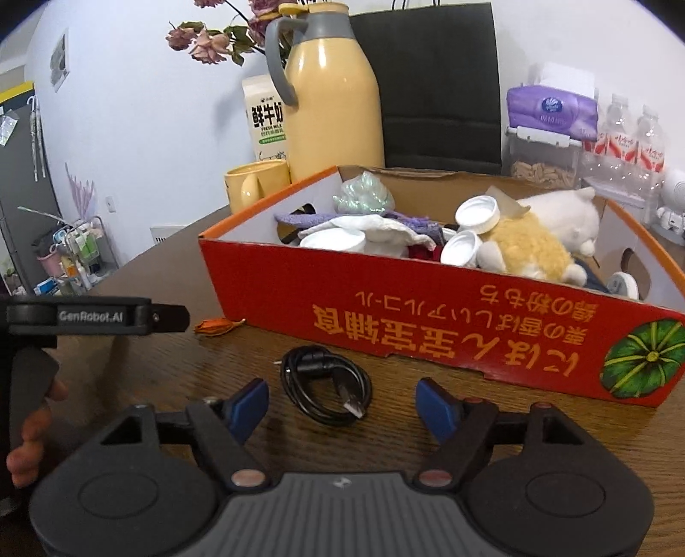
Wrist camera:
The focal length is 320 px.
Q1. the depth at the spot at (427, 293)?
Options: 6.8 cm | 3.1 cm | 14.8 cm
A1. 14.8 cm

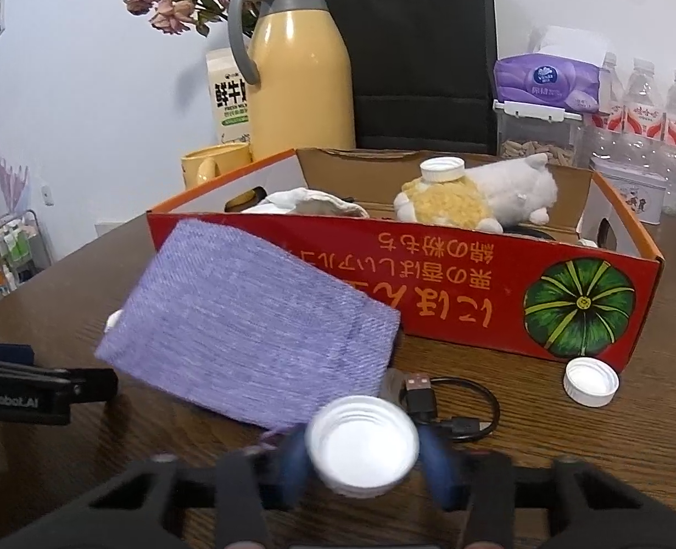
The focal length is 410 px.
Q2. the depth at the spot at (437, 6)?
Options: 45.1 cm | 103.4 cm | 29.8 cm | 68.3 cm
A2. 45.1 cm

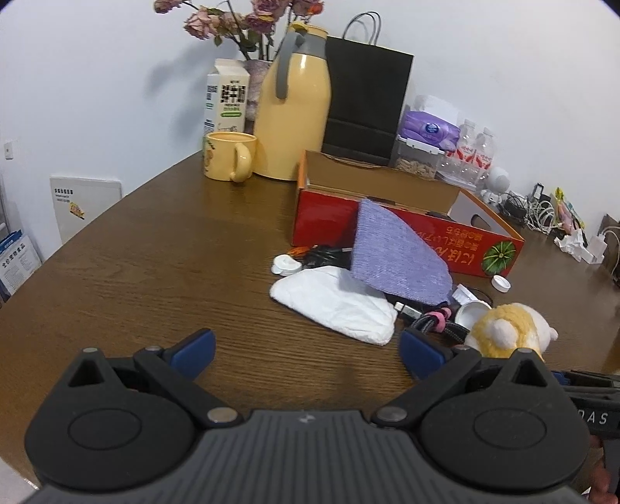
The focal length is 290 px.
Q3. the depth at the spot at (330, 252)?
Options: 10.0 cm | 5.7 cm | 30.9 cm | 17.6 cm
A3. 30.9 cm

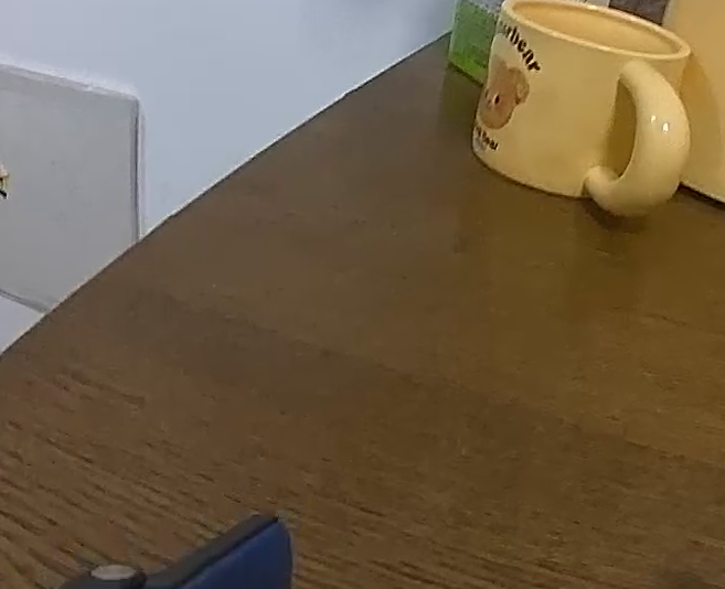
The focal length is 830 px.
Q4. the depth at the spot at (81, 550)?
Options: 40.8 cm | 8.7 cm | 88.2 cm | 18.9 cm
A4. 18.9 cm

